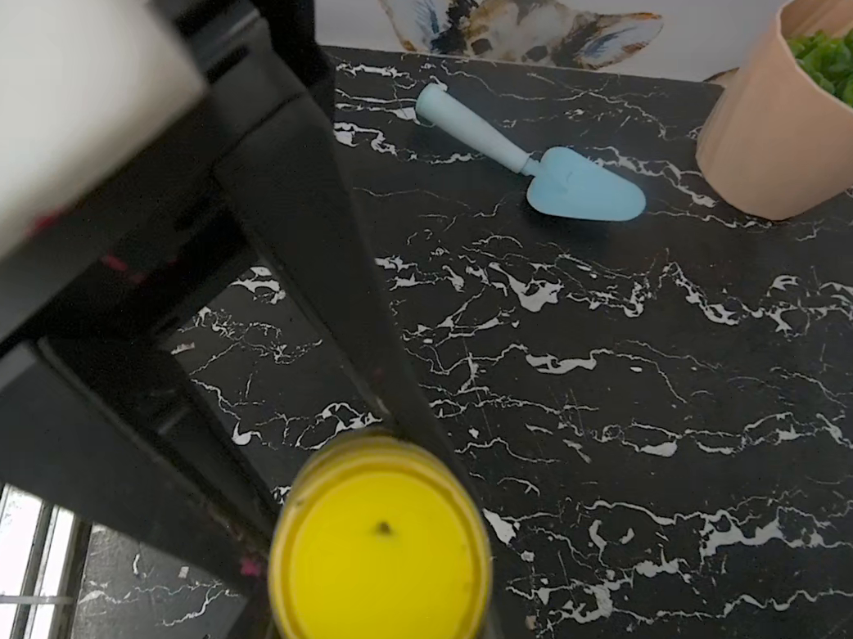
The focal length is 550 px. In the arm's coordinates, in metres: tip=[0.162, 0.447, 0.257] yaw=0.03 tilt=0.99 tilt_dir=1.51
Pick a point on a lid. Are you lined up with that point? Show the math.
Lid: at (382, 563)
Going straight down, the gripper lands at: (383, 608)
Gap right in the image ~ -0.004 m
Gap up in the image ~ 0.005 m
Image right, in the arm's axes = (cos(yaw), sin(yaw)) = (cos(0.03), sin(0.03)) = (1.000, 0.030)
Image up, in the arm's axes = (-sin(yaw), cos(yaw)) = (-0.030, 1.000)
Move = gap right * image right + gap up * image up = -0.004 * (1.000, 0.030) + 0.005 * (-0.030, 1.000) = (-0.004, 0.005) m
Goal = tip + move = (0.162, 0.447) + (-0.004, 0.005) = (0.158, 0.452) m
Distance to move = sqrt((-0.004)**2 + 0.005**2) = 0.006 m
Lined up (within 0.02 m)? 0.006 < 0.02, so yes
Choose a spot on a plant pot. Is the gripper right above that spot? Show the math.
Plant pot: at (824, 137)
Going straight down, the gripper lands at: (383, 608)
Gap right in the image ~ 0.324 m
Gap up in the image ~ 0.275 m
Image right, in the arm's axes = (cos(yaw), sin(yaw)) = (cos(0.03), sin(0.03)) = (1.000, 0.030)
Image up, in the arm's axes = (-sin(yaw), cos(yaw)) = (-0.030, 1.000)
Move = gap right * image right + gap up * image up = 0.324 * (1.000, 0.030) + 0.275 * (-0.030, 1.000) = (0.316, 0.285) m
Goal = tip + move = (0.162, 0.447) + (0.316, 0.285) = (0.478, 0.732) m
Distance to move = sqrt(0.316**2 + 0.285**2) = 0.426 m
Lined up (within 0.02 m)? 0.426 >= 0.02, so no
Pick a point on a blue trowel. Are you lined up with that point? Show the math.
Blue trowel: at (552, 172)
Going straight down, the gripper lands at: (383, 608)
Gap right in the image ~ 0.168 m
Gap up in the image ~ 0.301 m
Image right, in the arm's axes = (cos(yaw), sin(yaw)) = (cos(0.03), sin(0.03)) = (1.000, 0.030)
Image up, in the arm's axes = (-sin(yaw), cos(yaw)) = (-0.030, 1.000)
Move = gap right * image right + gap up * image up = 0.168 * (1.000, 0.030) + 0.301 * (-0.030, 1.000) = (0.159, 0.306) m
Goal = tip + move = (0.162, 0.447) + (0.159, 0.306) = (0.321, 0.753) m
Distance to move = sqrt(0.159**2 + 0.306**2) = 0.345 m
Lined up (within 0.02 m)? 0.345 >= 0.02, so no
